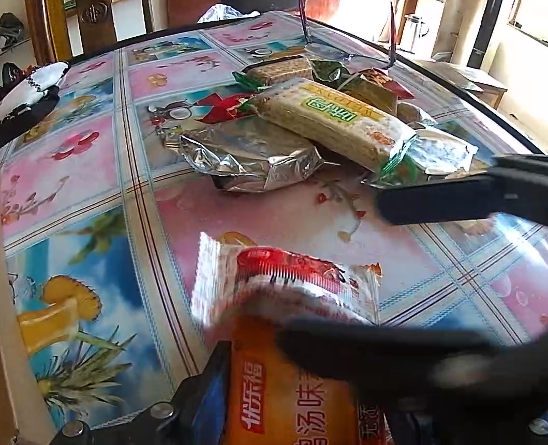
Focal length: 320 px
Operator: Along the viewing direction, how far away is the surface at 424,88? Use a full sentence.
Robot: In camera coordinates, the surface at 424,88 has a depth of 31.5 cm.
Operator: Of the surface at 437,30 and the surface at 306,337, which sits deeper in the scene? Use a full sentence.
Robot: For the surface at 437,30 versus the surface at 306,337, the deeper object is the surface at 437,30.
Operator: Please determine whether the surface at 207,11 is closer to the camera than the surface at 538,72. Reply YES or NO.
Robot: YES
